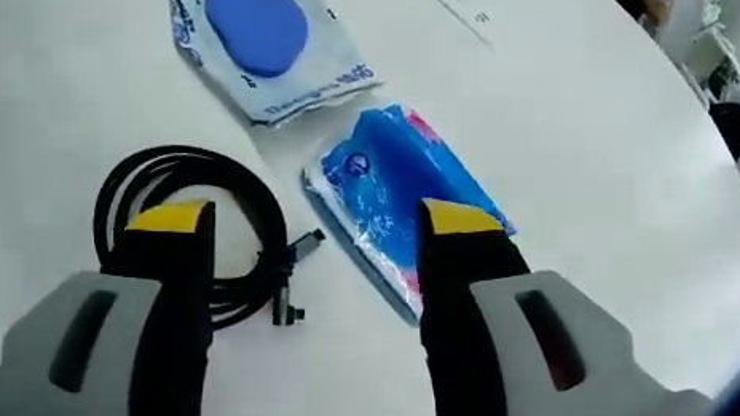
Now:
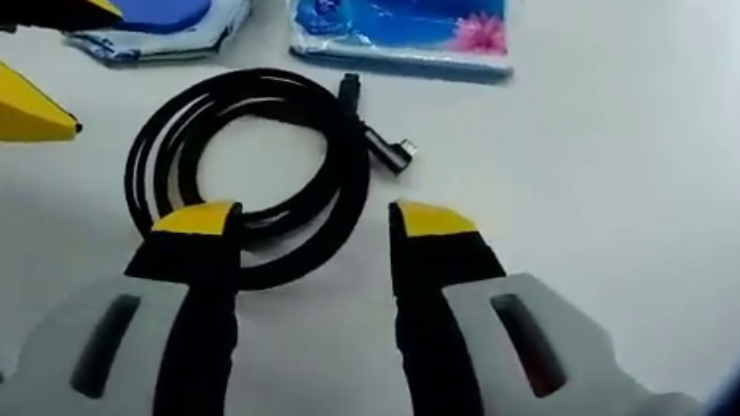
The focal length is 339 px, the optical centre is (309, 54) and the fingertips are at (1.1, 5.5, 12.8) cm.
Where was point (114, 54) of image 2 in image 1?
[186, 44]
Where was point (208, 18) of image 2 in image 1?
[272, 84]
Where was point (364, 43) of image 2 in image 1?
[355, 224]
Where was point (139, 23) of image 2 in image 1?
[222, 33]
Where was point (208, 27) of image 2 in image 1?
[264, 96]
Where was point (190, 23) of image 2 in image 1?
[256, 74]
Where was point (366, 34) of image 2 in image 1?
[361, 218]
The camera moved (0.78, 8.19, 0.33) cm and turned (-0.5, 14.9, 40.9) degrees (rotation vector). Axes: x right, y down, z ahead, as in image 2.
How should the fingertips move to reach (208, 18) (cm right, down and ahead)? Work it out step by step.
Same point in image 1: (272, 84)
Lens distortion: small
Without the rotation = (272, 84) rotated by (0.5, -14.9, -40.9) degrees = (216, 132)
Disparity in y = 132 - 18 = 114 px
Pixels from centre = 132 - 54 = 78 px
Depth = (focal length × move down - pixels from centre × move ahead) / disparity = (339 × 8.19 - 78 × 0.33) / 114 = (2776.41 - 25.74) / 114 = 2750.67 / 114 = 24.1 cm
Right of the camera ≈ -7.5 cm
Down from the camera ≈ -2.7 cm
From the fingertips = (right, down, depth) - fingertips = (-7.5, -2.7, 24.1) - (1.1, 5.5, 12.8) = (-8.6, -8.2, 11.3) cm
Is that point where the fingertips would close? no
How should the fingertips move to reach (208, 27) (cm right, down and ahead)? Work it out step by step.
Same point in image 1: (264, 96)
Lens distortion: small
Without the rotation = (264, 96) rotated by (0.5, -14.9, -40.9) degrees = (218, 147)
Disparity in y = 147 - 27 = 120 px
Pixels from centre = 147 - 54 = 93 px
Depth = (focal length × move down - pixels from centre × move ahead) / disparity = (339 × 8.19 - 93 × 0.33) / 120 = (2776.41 - 30.69) / 120 = 2745.72 / 120 = 22.9 cm
Right of the camera ≈ -7.1 cm
Down from the camera ≈ -1.9 cm
From the fingertips = (right, down, depth) - fingertips = (-7.1, -1.9, 22.9) - (1.1, 5.5, 12.8) = (-8.2, -7.4, 10.1) cm
Is that point where the fingertips would close? no
